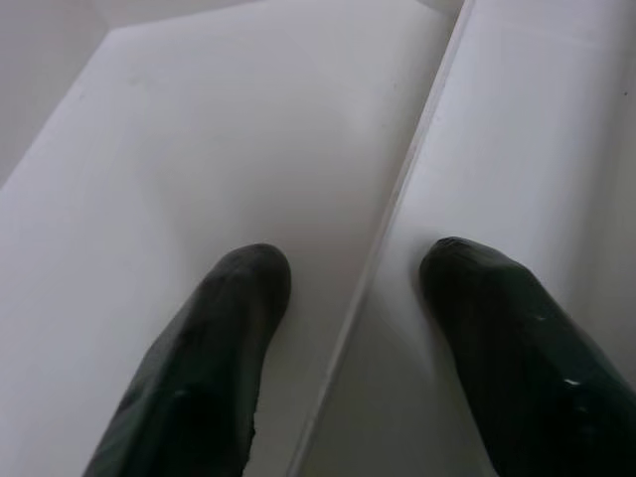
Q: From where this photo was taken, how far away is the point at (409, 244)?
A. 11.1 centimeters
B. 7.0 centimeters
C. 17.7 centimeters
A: A
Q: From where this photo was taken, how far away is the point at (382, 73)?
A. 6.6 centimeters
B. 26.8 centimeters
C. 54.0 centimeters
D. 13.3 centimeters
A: D
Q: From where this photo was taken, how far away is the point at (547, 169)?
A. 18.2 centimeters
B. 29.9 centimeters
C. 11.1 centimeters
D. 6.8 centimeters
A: C
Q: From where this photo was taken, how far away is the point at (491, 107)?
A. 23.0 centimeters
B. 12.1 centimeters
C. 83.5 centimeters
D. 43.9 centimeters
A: B
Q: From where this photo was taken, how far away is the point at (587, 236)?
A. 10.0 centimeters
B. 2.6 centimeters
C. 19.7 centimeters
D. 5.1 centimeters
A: A
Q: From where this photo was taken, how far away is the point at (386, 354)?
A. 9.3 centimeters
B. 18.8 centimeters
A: A
